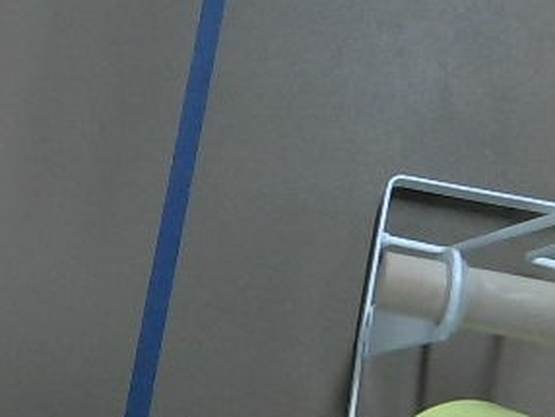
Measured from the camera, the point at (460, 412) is 26.8 centimeters away.
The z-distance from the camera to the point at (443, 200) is 37.6 centimeters.
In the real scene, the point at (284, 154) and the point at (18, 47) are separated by 12.8 centimeters, point to point.
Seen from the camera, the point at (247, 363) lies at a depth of 36.4 centimeters.
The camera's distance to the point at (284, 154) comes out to 38.2 centimeters.
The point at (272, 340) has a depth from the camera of 36.6 centimeters.
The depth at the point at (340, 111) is 38.6 centimeters.
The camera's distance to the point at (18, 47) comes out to 39.2 centimeters.
